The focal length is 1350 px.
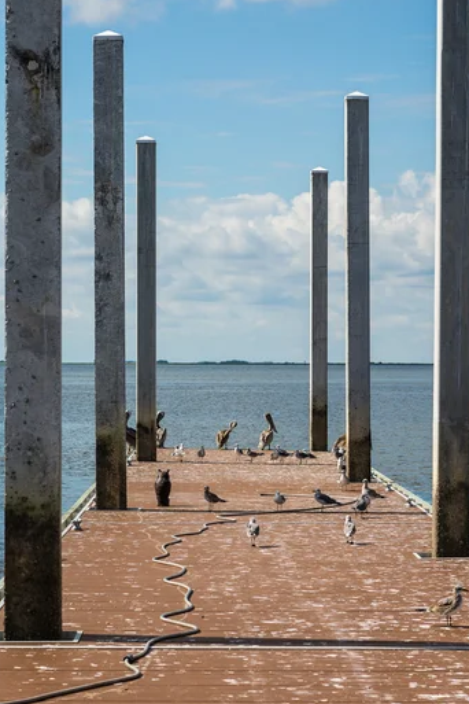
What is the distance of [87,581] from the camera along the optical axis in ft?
43.6

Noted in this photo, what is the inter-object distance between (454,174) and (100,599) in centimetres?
599

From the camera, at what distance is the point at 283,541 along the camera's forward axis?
54.3 feet

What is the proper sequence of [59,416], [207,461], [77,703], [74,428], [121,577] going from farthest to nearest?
[74,428] → [207,461] → [121,577] → [59,416] → [77,703]

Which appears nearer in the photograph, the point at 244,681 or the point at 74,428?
the point at 244,681

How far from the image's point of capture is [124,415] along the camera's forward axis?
1885cm

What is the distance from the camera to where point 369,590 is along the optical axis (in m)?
12.8

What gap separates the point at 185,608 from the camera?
11.7 m

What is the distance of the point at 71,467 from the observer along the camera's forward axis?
4231 cm

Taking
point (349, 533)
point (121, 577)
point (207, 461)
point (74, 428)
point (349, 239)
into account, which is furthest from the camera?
point (74, 428)

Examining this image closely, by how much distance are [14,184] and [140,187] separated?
55.3 feet

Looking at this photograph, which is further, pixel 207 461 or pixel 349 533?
pixel 207 461

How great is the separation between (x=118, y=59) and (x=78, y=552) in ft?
23.9

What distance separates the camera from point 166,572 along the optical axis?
13.9m

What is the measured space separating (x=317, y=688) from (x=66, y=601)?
374cm

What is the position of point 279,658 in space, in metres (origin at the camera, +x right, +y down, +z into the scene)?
(0.33, 2.24, 9.88)

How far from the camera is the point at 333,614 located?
11.6 m

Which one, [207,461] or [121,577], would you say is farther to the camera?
[207,461]

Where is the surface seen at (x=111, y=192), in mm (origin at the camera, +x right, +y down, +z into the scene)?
(-1700, -2203, 18656)

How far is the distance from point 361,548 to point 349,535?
0.31 m

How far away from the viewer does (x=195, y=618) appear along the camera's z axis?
11407 mm

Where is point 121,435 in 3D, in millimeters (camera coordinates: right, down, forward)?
(-1618, 1196, 19294)

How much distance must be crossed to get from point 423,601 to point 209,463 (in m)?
17.4
